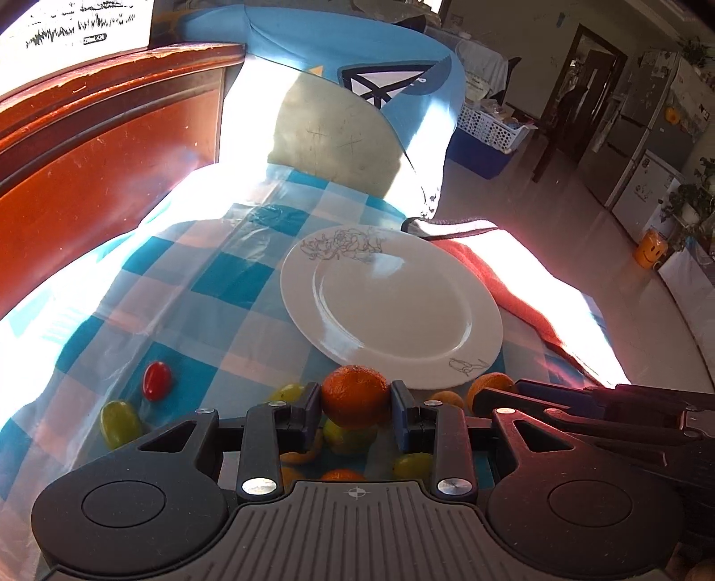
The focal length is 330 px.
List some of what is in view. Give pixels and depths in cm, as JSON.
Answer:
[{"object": "white plate", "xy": [393, 308], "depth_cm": 29.0}, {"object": "checked cloth", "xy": [214, 286], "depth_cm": 26.1}]

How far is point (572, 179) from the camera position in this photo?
253.5 cm

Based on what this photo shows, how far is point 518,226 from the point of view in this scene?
1.35 meters

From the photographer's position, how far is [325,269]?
11.81 inches

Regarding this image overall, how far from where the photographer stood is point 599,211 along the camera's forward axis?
7.172 ft

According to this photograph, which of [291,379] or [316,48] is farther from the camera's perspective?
[316,48]

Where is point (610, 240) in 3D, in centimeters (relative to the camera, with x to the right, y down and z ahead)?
(173.3, -47.3, 177.7)

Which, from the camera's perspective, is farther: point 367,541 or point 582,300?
point 582,300

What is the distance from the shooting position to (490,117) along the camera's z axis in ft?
4.55

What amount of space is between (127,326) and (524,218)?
5.410 feet

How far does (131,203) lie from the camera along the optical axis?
0.28 metres

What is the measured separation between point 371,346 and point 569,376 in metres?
0.22

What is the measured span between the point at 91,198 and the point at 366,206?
1.057ft

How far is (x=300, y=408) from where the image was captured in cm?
10.9

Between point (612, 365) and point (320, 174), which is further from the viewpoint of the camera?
point (320, 174)

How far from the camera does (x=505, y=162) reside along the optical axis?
1.56 metres

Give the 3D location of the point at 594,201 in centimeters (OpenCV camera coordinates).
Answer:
(212.0, -96.4, 232.5)

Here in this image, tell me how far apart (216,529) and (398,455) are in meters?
0.17
